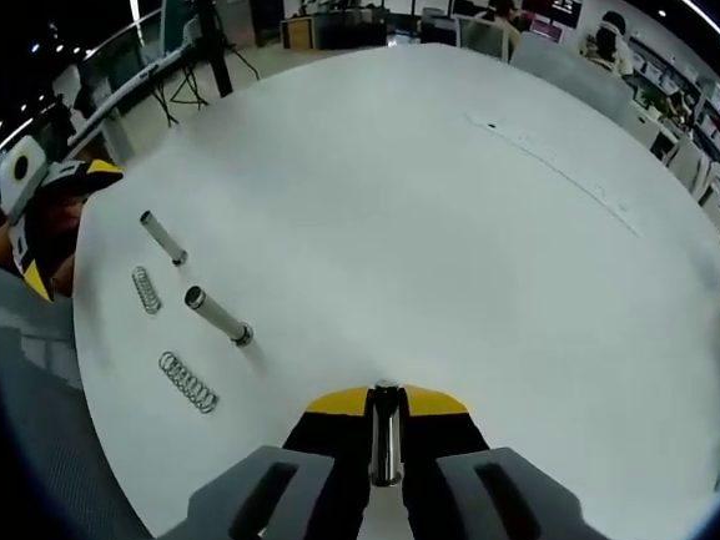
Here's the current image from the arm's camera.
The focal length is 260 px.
between the surface at (550, 301) and the surface at (384, 172) which is further from camera
the surface at (384, 172)
Camera-to-surface at (397, 119) range? Use centimetres.
30.8 cm
Which of these is closer to the viewer: the surface at (498, 144) or the surface at (366, 394)?
the surface at (366, 394)
Is the camera closer to the surface at (248, 309) than to the surface at (283, 177)? Reply YES or NO.
YES
I'm wondering how far the surface at (550, 301) is from the surface at (498, 144). Use centimetres.
22.1 cm
Estimate, in the real 3D scene, the distance from the surface at (397, 119) to the surface at (366, 394). Use centimetres.
32.9 cm
